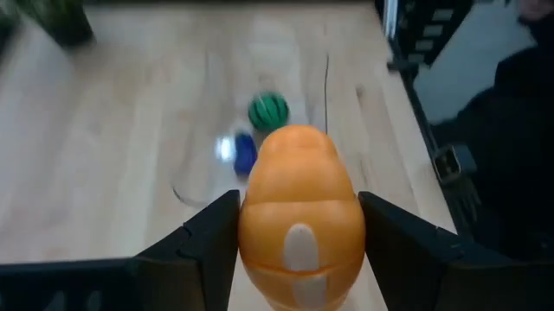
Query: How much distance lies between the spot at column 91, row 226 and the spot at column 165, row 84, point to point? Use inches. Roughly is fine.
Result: About 10 inches.
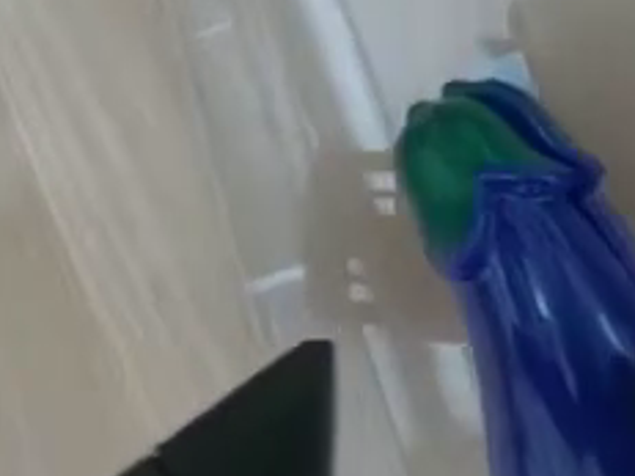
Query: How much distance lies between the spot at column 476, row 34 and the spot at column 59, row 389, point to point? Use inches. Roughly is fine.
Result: About 4 inches.
